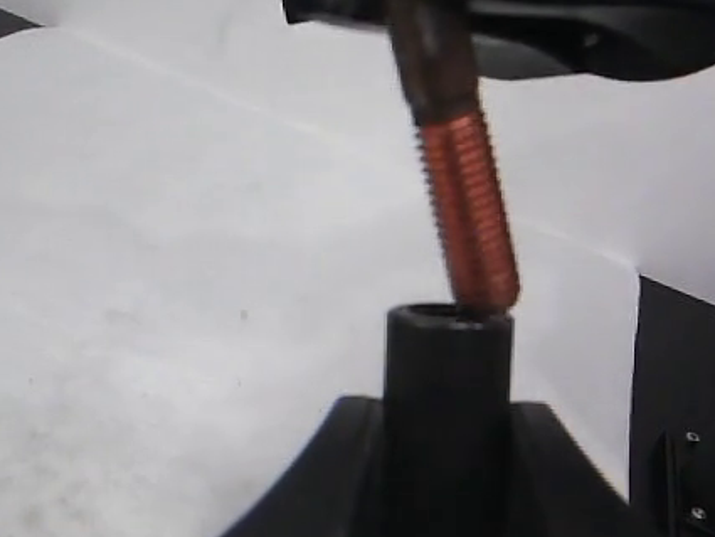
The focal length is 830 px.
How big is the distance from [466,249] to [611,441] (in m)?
0.428

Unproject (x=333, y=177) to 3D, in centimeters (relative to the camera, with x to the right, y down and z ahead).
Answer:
(-2.0, -7.8, 71.5)

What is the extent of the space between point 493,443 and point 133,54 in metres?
0.769

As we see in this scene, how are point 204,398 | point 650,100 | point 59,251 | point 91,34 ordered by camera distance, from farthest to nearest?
point 91,34 > point 650,100 > point 59,251 > point 204,398

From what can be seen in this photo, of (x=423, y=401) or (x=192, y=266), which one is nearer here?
(x=423, y=401)

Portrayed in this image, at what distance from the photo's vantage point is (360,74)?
742mm

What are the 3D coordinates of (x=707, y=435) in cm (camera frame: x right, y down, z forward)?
(20.1, 9.6, 46.8)

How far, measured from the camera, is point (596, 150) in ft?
2.249

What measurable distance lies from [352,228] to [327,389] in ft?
0.653

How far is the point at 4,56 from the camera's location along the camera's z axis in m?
0.742

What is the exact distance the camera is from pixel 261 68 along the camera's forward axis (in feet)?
2.538

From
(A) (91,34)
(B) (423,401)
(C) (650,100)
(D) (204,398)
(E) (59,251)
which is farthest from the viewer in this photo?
(A) (91,34)

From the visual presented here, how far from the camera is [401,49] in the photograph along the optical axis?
0.335ft

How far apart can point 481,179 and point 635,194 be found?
62.6cm

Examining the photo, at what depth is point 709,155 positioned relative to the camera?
0.655m

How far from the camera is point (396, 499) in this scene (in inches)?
4.35

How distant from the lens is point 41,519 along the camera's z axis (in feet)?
1.179

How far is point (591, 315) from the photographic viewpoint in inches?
24.80

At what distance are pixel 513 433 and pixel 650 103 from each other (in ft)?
1.989

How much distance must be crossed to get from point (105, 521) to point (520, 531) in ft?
1.002

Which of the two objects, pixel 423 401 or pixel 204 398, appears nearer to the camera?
pixel 423 401

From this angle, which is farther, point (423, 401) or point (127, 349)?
point (127, 349)

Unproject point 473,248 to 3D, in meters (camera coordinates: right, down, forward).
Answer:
(0.015, -0.003, 0.109)
